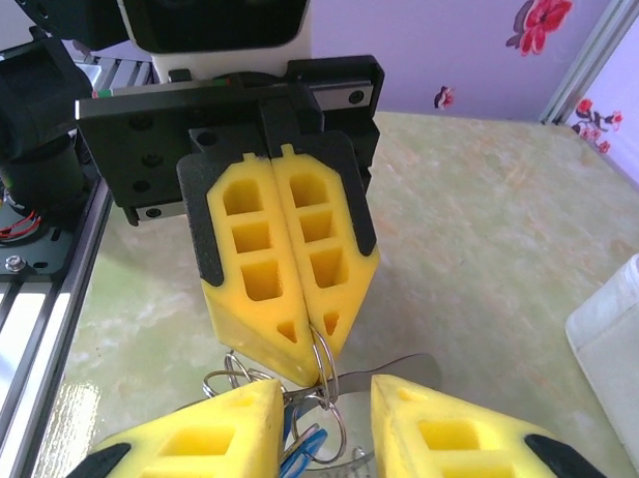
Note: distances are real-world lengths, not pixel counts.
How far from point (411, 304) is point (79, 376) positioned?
0.906 feet

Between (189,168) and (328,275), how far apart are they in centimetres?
5.1

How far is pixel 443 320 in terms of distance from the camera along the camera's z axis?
0.371 m

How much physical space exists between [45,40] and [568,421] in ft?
1.641

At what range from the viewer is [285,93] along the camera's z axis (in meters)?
0.130

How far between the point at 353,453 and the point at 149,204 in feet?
0.744

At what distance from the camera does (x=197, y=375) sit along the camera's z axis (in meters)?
0.299

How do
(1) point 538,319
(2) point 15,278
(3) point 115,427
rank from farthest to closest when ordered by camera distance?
(1) point 538,319
(2) point 15,278
(3) point 115,427

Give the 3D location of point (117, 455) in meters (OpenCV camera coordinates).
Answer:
(-0.031, 0.033, 0.061)

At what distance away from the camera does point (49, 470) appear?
244 millimetres

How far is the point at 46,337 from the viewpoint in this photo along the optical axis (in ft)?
0.986

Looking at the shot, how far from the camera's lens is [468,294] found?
398 mm

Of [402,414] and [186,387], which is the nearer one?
[402,414]

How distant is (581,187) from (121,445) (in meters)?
0.659

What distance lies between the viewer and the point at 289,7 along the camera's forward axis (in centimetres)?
10.9

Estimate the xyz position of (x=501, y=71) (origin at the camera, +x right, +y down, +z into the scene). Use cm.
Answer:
(32.2, -29.6, 70.6)

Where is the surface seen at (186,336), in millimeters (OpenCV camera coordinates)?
(-105, 77, 318)

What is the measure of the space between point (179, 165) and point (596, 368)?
381 mm

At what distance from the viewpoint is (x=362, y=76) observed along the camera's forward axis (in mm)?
148

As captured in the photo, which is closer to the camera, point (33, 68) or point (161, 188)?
point (161, 188)

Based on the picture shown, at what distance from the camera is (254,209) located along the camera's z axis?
0.120 m

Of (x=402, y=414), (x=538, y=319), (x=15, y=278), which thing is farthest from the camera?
(x=538, y=319)

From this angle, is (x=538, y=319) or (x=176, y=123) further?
(x=538, y=319)
